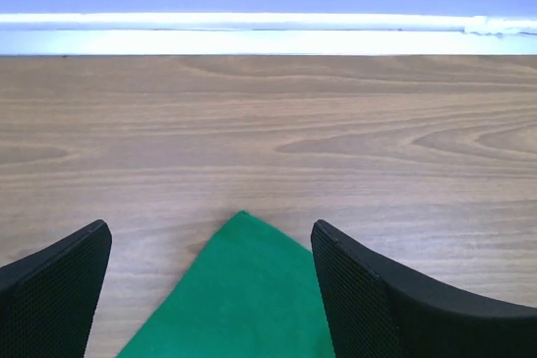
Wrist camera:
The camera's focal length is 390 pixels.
The white strip at (29,22) right of hand?
A. Yes
B. No

B. No

For a robot that picked up the green fabric at (238,341), which way would it carry it to reach the white strip at (29,22), left or right in the frame?
A. right
B. left

B. left

For moving the green fabric at (238,341) to the white strip at (29,22), state the direction in the image: up or down.
A. up
B. down

A. up

Does forward motion of 23 centimetres put the gripper's fingertips on the far side of the point level with the white strip at (29,22)?
A. No
B. Yes

B. Yes

